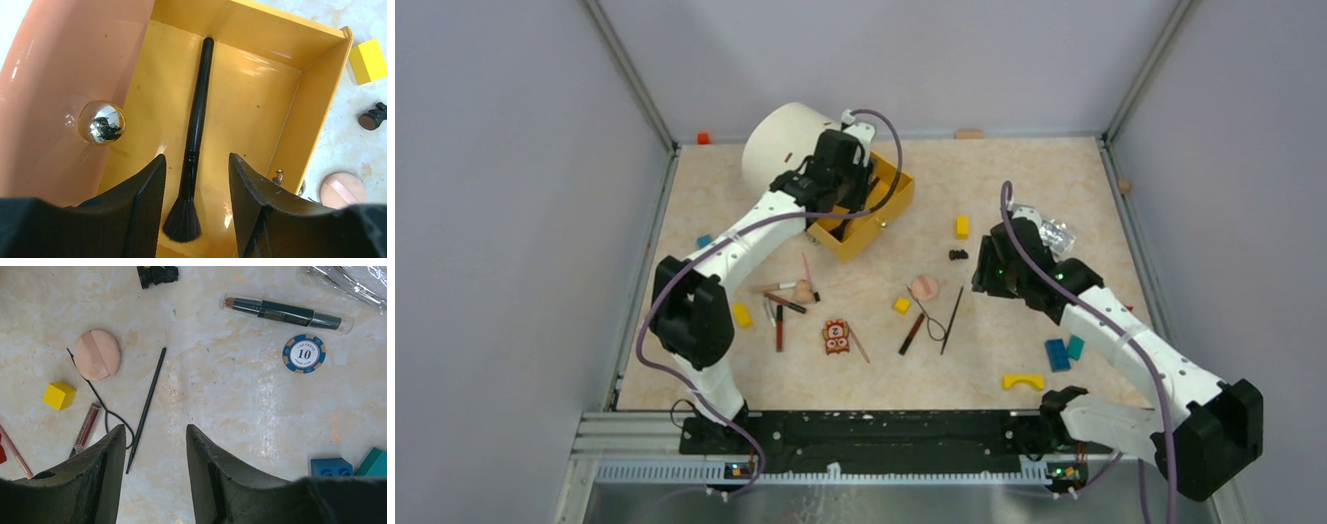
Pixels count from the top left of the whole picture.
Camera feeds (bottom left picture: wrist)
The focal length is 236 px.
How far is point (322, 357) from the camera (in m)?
0.238
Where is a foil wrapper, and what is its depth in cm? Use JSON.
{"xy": [350, 277], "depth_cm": 22.0}
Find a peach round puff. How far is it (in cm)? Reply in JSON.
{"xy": [98, 355], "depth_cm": 27.5}
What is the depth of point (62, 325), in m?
0.290
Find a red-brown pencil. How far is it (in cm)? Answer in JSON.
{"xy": [12, 446], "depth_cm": 33.5}
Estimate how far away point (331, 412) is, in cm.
24.7
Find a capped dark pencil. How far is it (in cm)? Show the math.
Pixel: (284, 314)
Opposite edges: (223, 301), (351, 326)
Apparent size = √((351 - 223)² + (326 - 301)²) = 130 px
Physical size ≈ 12.6 cm
Distance from the camera = focal length × physical size / apparent size = 236 × 12.6 / 130 = 22.9 cm
